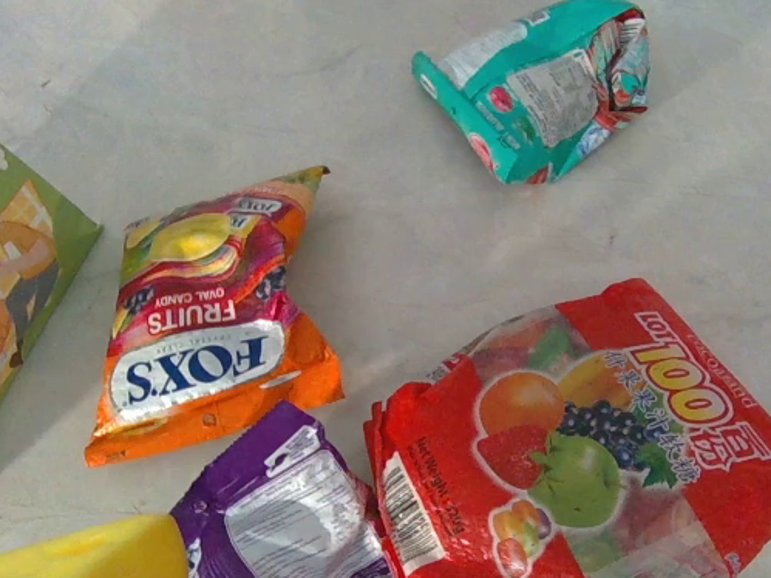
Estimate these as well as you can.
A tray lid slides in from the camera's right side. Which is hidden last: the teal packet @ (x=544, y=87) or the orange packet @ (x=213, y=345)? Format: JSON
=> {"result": "the orange packet"}
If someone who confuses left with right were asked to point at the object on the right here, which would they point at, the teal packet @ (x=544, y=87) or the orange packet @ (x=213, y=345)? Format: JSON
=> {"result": "the orange packet"}
